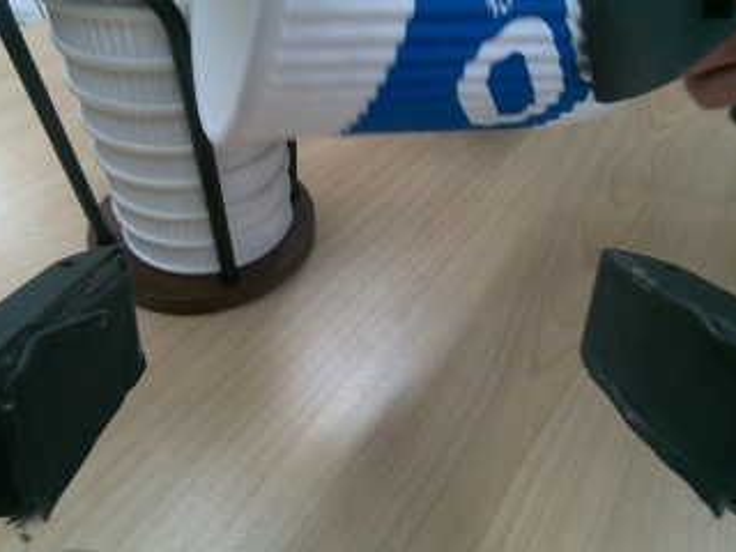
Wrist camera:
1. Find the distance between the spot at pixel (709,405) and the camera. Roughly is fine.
7 centimeters
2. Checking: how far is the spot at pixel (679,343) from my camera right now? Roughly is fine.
8 centimeters
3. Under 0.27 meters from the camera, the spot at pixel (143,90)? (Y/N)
Y
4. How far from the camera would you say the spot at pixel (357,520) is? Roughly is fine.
16 centimeters
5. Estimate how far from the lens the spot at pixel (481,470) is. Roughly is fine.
17 centimeters
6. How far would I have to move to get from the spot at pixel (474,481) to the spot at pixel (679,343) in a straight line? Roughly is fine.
11 centimeters
